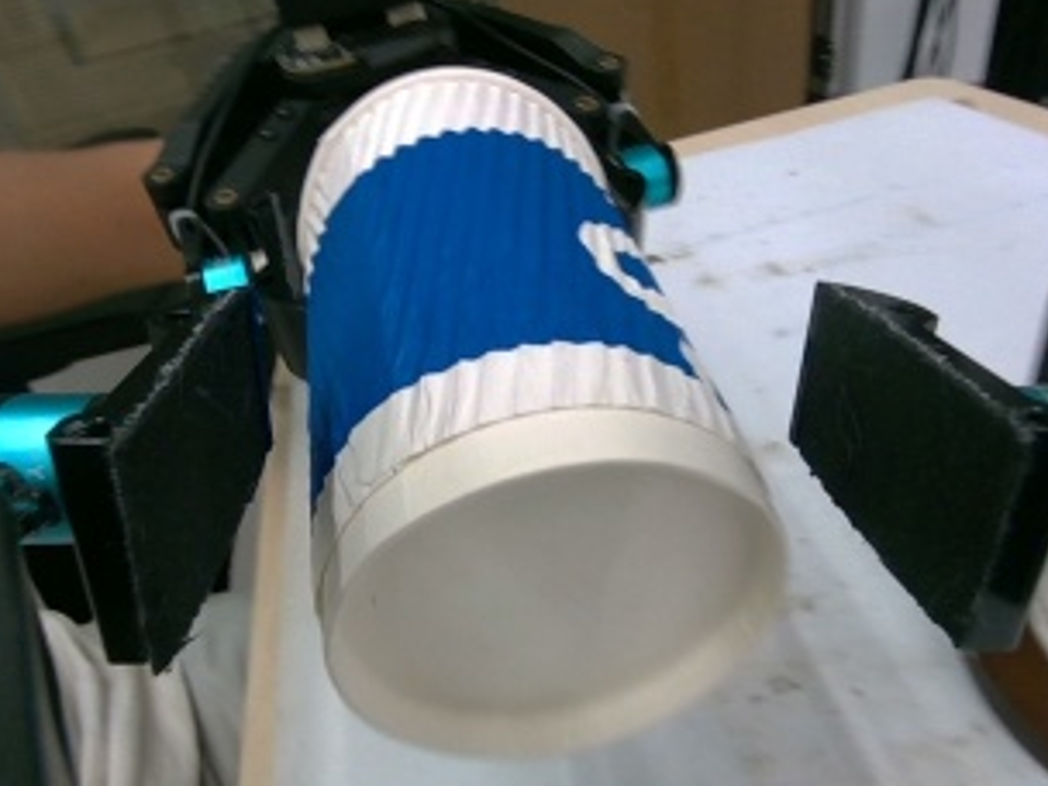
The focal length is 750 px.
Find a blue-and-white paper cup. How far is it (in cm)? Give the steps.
Location: (549, 560)
Opposite edges: (312, 419), (718, 402)
Span in pixels = √((718 - 312)² + (419 - 402)²) = 406 px
True span ≈ 5.4 cm
Distance from the camera = focal length × true span / span in pixels = 750 × 5.4 / 406 = 10.0 cm
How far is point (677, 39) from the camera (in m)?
1.809
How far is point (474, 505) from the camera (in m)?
0.084
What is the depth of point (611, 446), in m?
0.084
